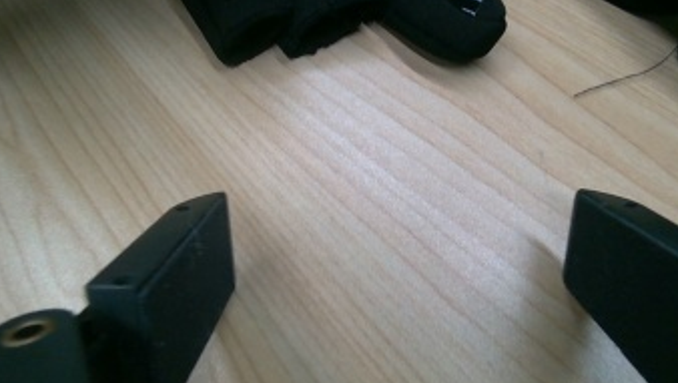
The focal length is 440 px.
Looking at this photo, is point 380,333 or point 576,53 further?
point 576,53

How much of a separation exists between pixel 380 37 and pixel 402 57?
0.011m

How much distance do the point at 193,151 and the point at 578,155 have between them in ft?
0.346

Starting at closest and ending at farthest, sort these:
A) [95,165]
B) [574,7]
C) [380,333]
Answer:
[380,333]
[95,165]
[574,7]

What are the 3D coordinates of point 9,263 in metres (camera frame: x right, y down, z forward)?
(-0.079, 0.017, 0.109)

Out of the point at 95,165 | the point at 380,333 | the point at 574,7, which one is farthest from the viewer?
the point at 574,7

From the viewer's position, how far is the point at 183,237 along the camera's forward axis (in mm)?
69

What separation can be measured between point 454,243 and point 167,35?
0.111m

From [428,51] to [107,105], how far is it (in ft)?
0.317

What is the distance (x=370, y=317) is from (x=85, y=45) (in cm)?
12.3

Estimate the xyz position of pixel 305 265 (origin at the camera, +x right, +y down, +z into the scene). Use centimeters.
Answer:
(-0.8, 1.8, 10.5)

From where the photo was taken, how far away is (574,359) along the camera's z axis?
92 millimetres

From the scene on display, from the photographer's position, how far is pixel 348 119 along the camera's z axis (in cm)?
12.4

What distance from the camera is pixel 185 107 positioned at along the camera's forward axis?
0.422 feet

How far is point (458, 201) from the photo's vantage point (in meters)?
0.111

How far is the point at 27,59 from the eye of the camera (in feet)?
0.458

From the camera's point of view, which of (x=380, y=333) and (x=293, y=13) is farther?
(x=293, y=13)

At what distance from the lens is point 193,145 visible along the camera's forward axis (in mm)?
122

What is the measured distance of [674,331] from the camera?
0.061m

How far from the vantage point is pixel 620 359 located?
0.092 m

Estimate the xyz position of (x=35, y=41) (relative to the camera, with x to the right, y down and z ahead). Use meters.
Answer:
(-0.097, -0.048, 0.143)

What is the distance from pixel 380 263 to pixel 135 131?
0.078 meters
